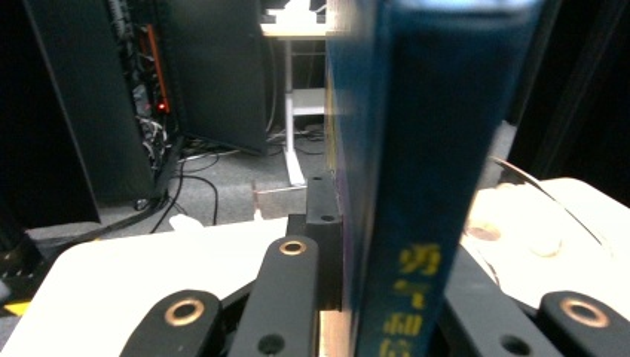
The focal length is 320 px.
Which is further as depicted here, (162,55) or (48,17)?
(162,55)

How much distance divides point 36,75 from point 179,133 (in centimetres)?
95.1

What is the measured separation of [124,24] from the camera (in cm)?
148.9

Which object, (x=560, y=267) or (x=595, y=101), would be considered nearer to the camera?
(x=560, y=267)

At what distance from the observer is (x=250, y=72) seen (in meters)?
1.48

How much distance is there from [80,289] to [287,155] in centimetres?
150.2

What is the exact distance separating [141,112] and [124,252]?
1356 millimetres

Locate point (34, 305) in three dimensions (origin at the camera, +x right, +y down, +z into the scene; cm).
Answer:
(-29.4, 13.2, 33.5)

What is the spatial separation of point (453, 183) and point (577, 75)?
1548mm

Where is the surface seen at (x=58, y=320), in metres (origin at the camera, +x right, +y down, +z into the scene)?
(-0.258, 0.142, 0.321)

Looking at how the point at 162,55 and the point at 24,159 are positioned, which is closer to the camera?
the point at 24,159

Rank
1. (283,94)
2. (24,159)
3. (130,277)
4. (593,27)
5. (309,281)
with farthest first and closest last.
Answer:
1. (283,94)
2. (593,27)
3. (24,159)
4. (130,277)
5. (309,281)

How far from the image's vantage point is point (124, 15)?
148.0 centimetres

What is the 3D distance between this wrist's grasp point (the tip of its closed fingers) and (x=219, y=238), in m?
0.35

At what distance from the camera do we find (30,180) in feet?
3.44

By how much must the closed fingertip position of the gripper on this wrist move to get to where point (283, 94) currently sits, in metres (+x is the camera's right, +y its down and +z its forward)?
(-0.198, -0.494, 1.737)

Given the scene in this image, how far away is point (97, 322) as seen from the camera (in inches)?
12.60

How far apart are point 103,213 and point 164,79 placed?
743mm

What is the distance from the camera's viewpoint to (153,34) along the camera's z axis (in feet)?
5.13

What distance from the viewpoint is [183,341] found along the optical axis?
5.2 cm

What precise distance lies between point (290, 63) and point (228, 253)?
137.6 cm

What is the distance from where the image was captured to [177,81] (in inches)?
68.07

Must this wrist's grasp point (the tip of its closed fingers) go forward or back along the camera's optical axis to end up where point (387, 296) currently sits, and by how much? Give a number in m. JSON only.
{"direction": "back", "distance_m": 0.060}

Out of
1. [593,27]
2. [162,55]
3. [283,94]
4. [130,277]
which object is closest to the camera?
[130,277]

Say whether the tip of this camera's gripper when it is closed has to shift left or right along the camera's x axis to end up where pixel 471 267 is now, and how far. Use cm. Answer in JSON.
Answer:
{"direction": "right", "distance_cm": 2.4}

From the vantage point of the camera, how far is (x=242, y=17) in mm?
1352

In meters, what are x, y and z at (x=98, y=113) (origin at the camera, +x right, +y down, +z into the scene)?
(-0.820, -0.247, 1.210)
